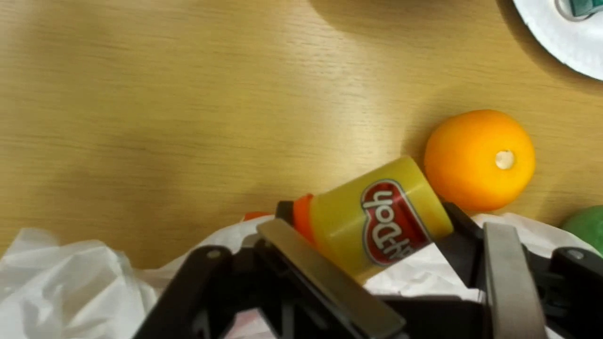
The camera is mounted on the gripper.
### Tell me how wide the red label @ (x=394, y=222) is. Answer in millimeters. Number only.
21

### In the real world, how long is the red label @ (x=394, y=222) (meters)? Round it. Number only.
0.03

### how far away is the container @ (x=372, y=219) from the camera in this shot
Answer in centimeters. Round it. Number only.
14

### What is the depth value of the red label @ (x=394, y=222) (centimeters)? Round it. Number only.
13

